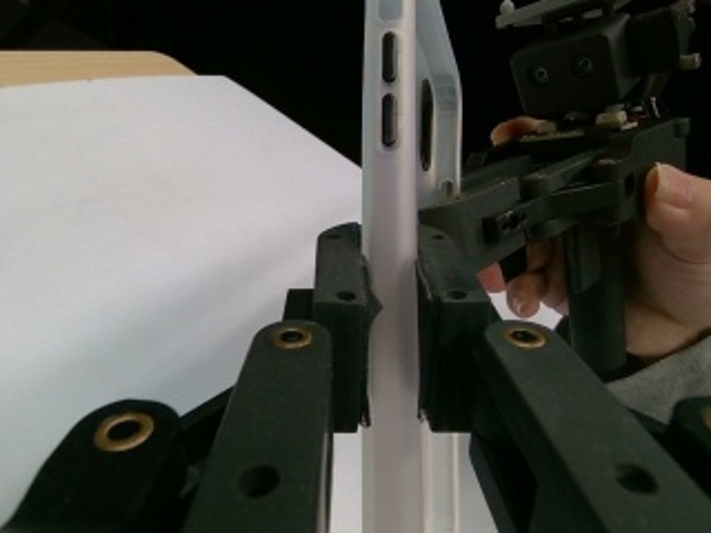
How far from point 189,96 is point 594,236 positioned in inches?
17.69

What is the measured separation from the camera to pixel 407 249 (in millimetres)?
97

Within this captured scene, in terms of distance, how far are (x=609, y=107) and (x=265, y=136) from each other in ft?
1.262

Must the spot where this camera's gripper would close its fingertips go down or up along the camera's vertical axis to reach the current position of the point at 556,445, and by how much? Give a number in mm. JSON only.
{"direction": "down", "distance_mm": 18}

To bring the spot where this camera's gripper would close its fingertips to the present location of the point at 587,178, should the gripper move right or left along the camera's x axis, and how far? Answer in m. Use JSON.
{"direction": "right", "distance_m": 0.071}

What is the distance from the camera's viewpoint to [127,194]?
0.346 meters

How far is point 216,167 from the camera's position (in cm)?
42.4

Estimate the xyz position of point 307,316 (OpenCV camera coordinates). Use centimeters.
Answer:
(-0.9, 0.9, 9.1)

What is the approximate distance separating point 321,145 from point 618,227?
0.407 m

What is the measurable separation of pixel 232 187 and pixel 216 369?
7.59 inches

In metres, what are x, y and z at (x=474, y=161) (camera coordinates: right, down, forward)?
(0.052, -0.047, 0.213)

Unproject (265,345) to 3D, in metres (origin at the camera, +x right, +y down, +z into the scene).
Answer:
(-0.014, 0.012, 0.073)

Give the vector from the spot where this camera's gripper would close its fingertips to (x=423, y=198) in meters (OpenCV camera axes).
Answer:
(0.013, -0.023, 0.041)

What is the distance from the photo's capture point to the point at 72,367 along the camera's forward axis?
9.16 inches

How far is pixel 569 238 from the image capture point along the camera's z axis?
0.176 metres

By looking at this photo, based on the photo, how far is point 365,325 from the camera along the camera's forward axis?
82 mm

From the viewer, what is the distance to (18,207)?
0.291 meters

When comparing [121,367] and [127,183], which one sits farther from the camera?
[127,183]

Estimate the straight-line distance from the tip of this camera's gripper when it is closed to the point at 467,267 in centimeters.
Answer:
2.3

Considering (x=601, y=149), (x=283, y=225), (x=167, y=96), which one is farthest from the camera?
(x=167, y=96)

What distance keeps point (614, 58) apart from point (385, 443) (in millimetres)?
173

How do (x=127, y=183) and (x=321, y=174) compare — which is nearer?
(x=127, y=183)

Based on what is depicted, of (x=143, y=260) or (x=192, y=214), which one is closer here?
(x=143, y=260)

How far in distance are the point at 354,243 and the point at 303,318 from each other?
2.3cm

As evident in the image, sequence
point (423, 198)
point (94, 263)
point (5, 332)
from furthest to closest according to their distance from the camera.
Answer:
point (94, 263) > point (5, 332) > point (423, 198)

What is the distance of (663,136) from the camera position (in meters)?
0.182

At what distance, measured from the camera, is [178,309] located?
28.9 centimetres
